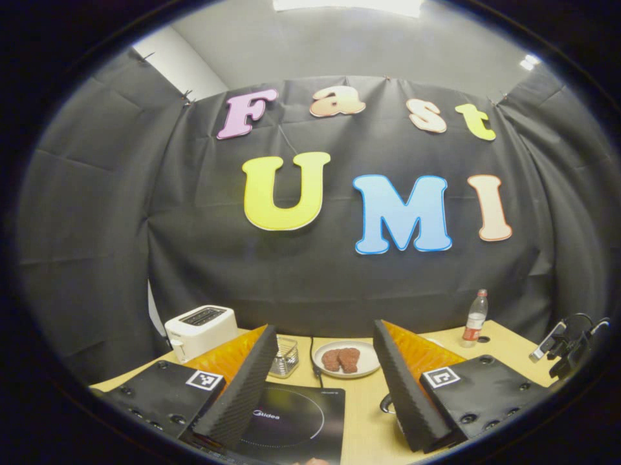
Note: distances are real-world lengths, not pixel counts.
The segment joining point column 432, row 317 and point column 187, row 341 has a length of 0.84 m.
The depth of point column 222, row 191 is 0.82 m.
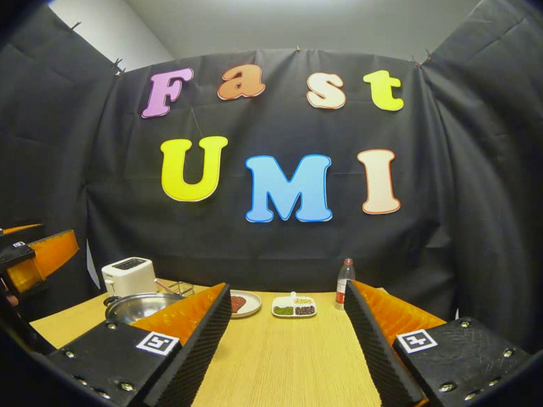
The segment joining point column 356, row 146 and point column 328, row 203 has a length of 0.30 m.
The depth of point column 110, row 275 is 0.59 m.
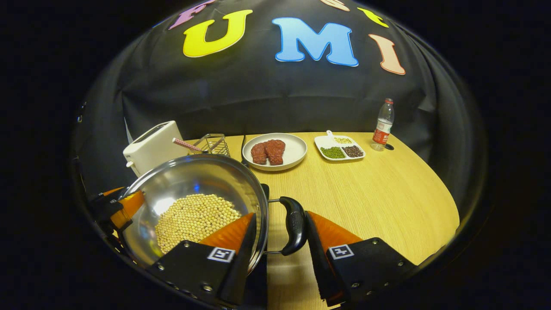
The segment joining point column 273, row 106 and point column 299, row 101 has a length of 0.10 m.
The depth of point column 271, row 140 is 0.47 m.
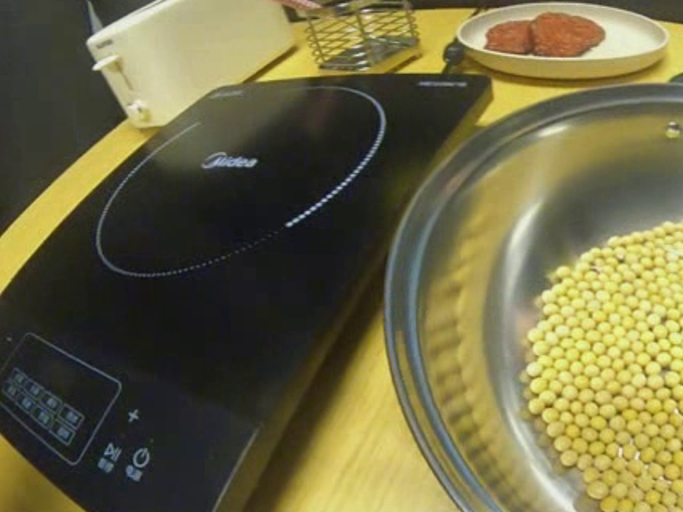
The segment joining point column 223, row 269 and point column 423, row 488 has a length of 0.15 m.
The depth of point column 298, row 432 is 0.22 m.
